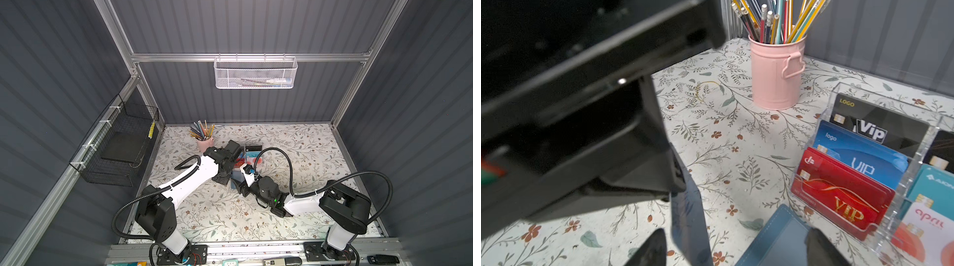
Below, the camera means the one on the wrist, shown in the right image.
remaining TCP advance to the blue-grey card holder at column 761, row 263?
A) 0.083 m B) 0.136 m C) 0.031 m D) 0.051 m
D
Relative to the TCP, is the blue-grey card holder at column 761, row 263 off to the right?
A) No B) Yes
B
